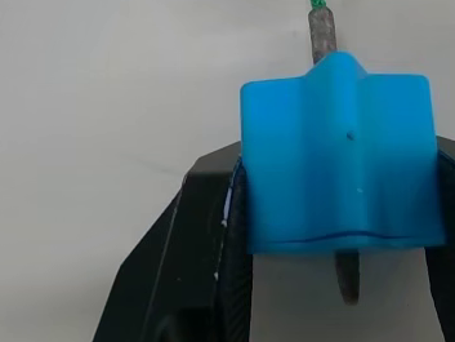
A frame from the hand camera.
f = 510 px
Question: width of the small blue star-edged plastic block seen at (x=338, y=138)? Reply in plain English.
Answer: About 3.2 centimeters.

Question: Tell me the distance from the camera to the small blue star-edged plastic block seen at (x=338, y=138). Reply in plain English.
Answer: Roughly 7.6 centimeters.

